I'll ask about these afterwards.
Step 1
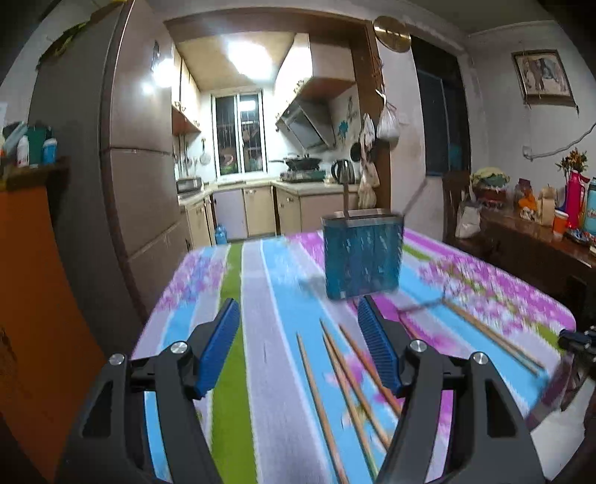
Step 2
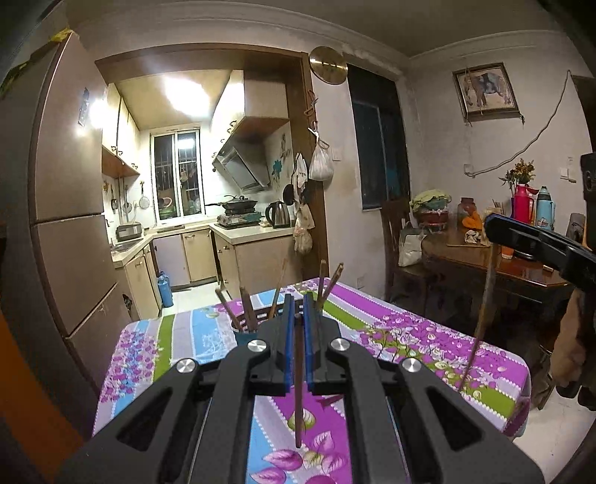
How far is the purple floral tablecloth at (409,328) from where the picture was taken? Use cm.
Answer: 47
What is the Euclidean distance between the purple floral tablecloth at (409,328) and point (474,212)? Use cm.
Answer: 162
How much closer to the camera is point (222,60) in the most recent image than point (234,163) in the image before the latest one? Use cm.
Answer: 213
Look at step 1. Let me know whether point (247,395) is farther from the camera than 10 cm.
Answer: Yep
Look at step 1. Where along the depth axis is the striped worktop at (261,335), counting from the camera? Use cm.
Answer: 32
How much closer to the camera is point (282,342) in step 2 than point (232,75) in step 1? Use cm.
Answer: 223
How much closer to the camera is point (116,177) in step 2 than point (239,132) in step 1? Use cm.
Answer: 91
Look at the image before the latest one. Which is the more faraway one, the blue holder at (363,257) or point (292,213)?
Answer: point (292,213)
